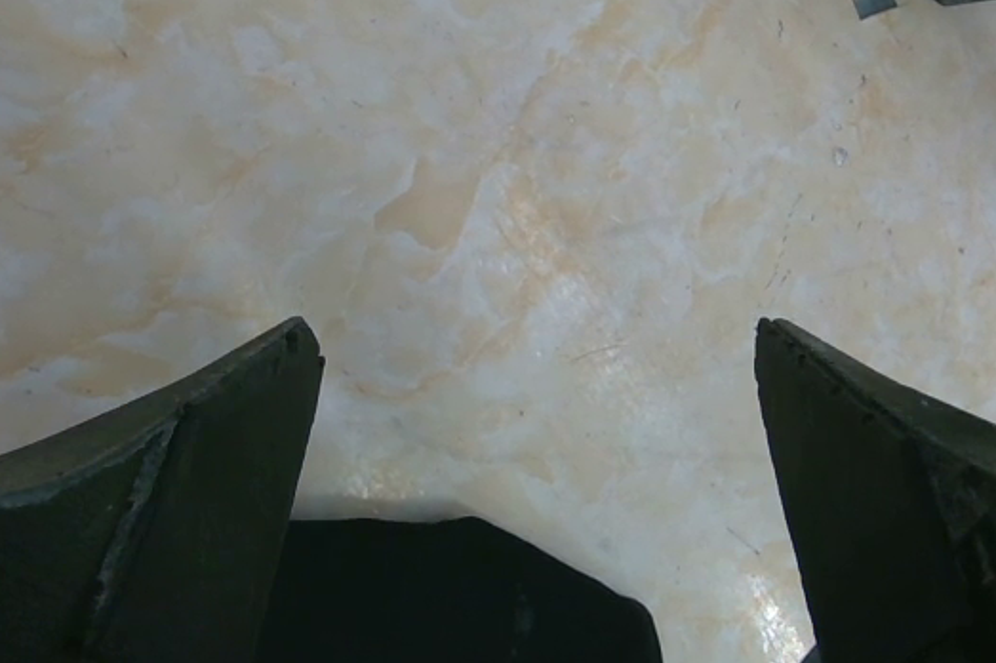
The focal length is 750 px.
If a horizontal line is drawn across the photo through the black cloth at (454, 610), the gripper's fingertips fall above it.
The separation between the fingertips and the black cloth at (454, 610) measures 137 millimetres.
